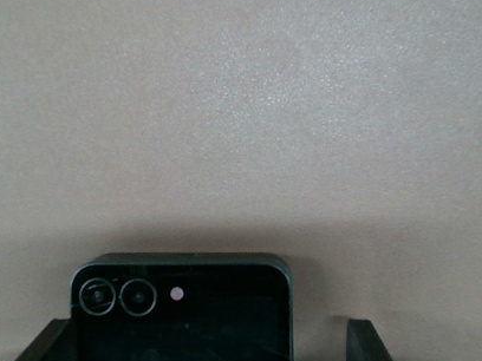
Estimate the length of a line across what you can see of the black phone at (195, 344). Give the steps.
Physical size ≈ 6.6 cm
Endpoints: (78, 344), (291, 344)
Size in the image = 291 − 78 = 213 px
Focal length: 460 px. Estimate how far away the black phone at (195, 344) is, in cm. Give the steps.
Distance = focal length × physical size ÷ size in the image = 460 × 6.6 ÷ 213 = 14.3 cm
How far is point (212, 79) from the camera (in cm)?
15.8
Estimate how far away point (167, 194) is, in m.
0.16
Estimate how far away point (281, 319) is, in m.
0.14
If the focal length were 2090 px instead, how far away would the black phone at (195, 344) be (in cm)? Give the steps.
Distance = focal length × physical size ÷ size in the image = 2090 × 6.6 ÷ 213 = 64.8 cm
